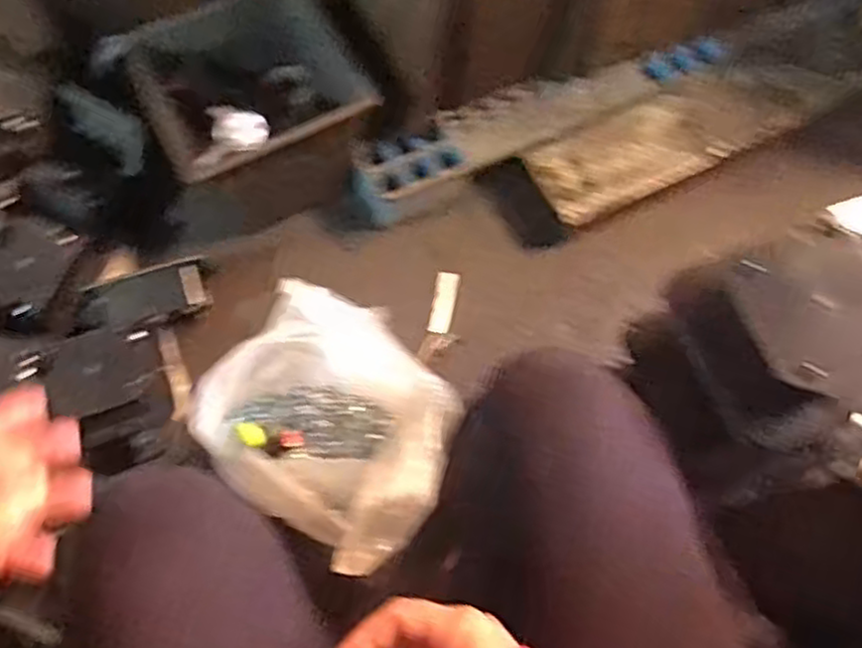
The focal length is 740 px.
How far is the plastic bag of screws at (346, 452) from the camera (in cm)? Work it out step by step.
Endpoints: (227, 352), (428, 517)
True size ≈ 20.5 cm
Size in the image = √((428 - 227)² + (517 - 352)²) = 260 px
Depth = focal length · true size / size in the image = 740 · 20.5 / 260 = 58.3 cm
